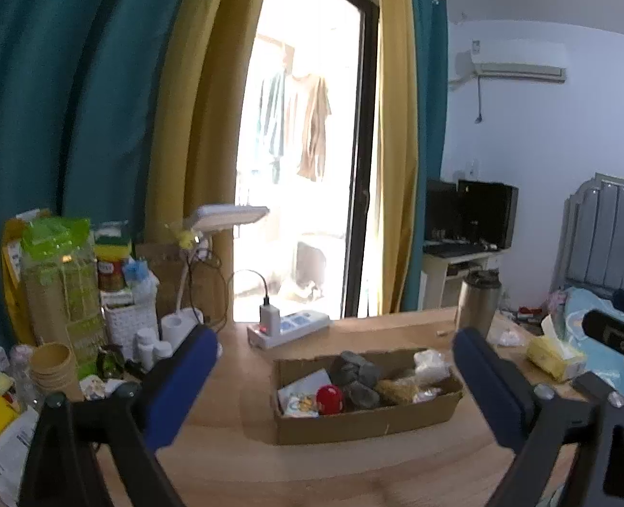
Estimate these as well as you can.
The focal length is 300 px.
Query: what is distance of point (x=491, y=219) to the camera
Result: 174.7 centimeters
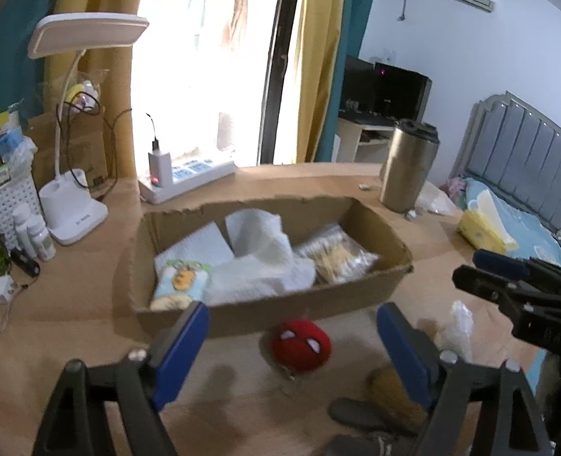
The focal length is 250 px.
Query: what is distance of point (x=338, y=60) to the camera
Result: 91.9 centimeters
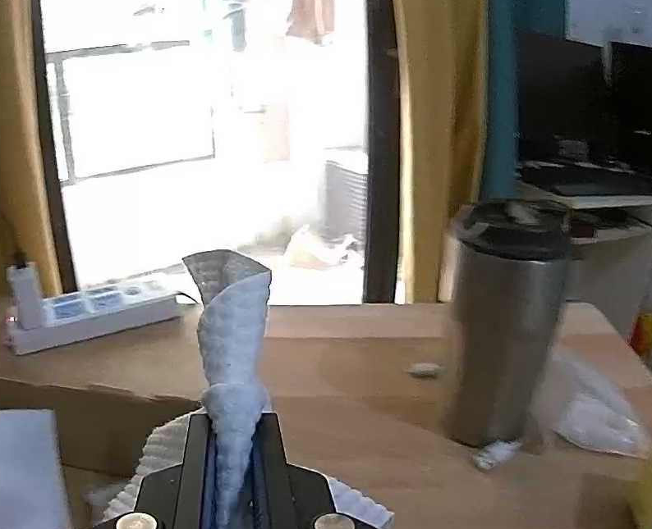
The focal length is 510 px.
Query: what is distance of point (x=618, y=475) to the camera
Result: 30.8 centimeters
